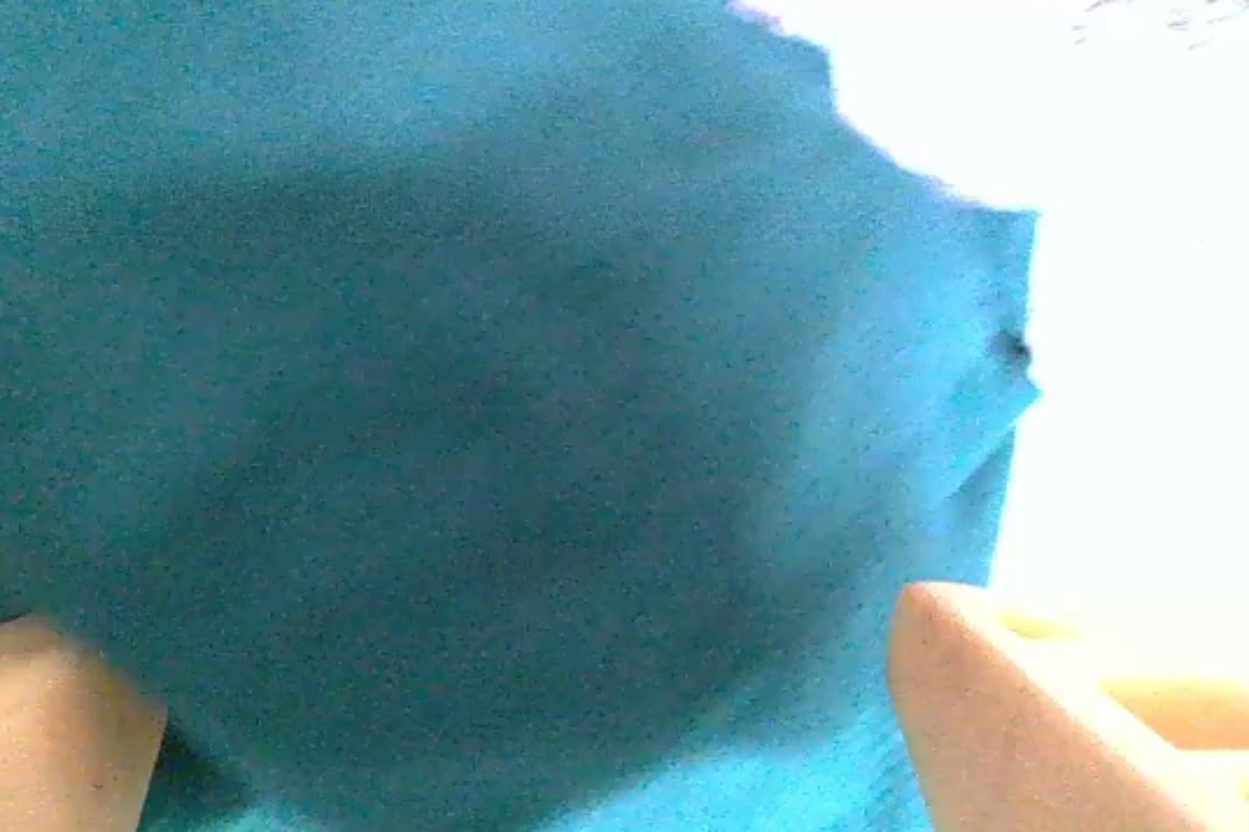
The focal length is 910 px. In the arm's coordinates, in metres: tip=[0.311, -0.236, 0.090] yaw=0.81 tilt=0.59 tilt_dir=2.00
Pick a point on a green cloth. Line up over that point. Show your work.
Green cloth: at (320, 278)
Spot straight below the gripper: (517, 617)
Error right in the picture ≈ -0.020 m
Error up in the picture ≈ 0.037 m
Picture right, in the arm's axes = (cos(yaw), sin(yaw)) = (cos(0.81), sin(0.81)) = (0.689, 0.724)
Picture up, in the arm's axes = (-sin(yaw), cos(yaw)) = (-0.724, 0.689)
Move = error right × picture right + error up × picture up = -0.020 × (0.689, 0.724) + 0.037 × (-0.724, 0.689) = (-0.041, 0.011) m
New position = tip + move = (0.311, -0.236) + (-0.041, 0.011) = (0.270, -0.225) m
Distance to move = √((-0.041)² + 0.011²) = 0.042 m
Lined up to begin with (within 0.02 m)? 0.042 ≥ 0.02, so no
